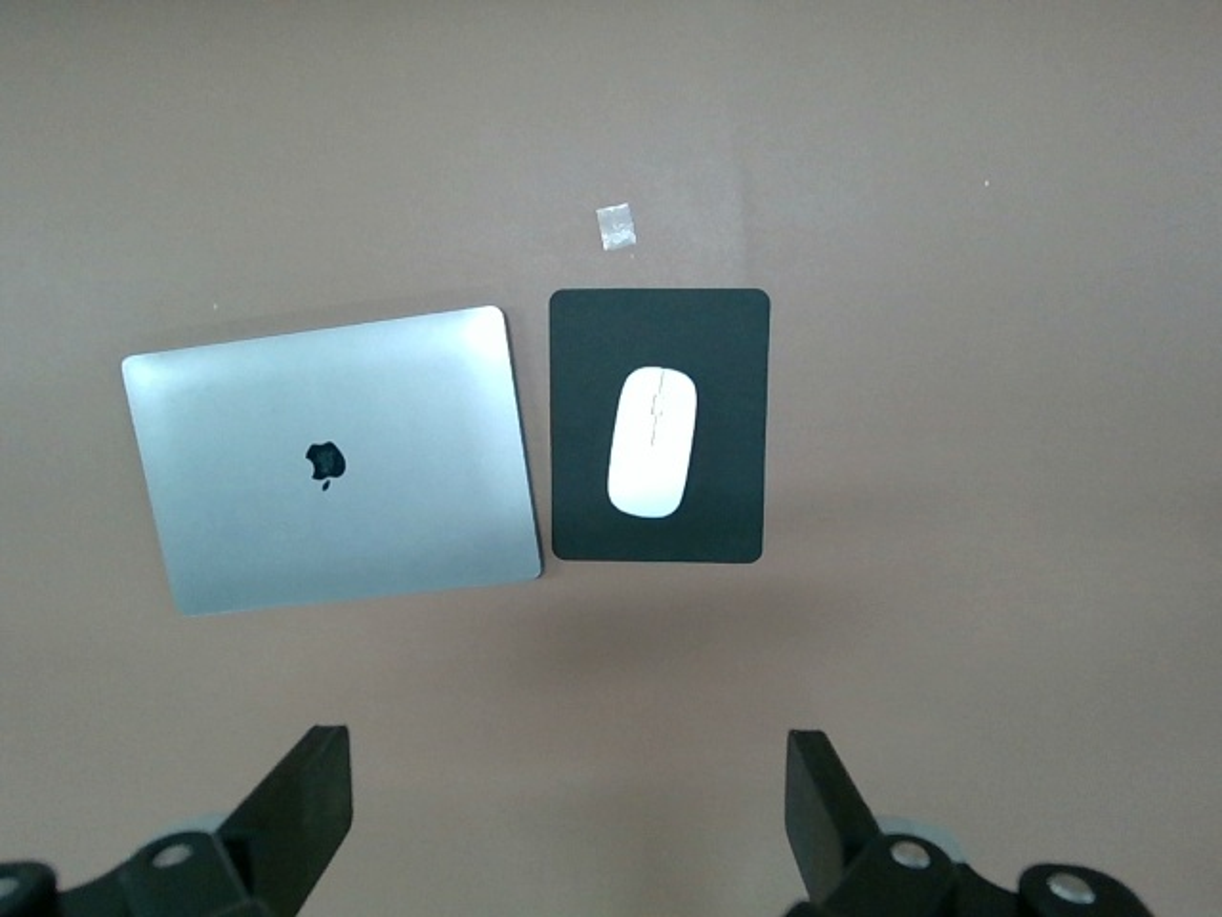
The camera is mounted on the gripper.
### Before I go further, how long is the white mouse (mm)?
115 millimetres.

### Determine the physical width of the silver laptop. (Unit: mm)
Close to 210 millimetres.

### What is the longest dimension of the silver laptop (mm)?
Estimated 300 millimetres.

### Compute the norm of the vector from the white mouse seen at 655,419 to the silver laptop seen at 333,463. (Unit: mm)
Somewhere around 249 millimetres.

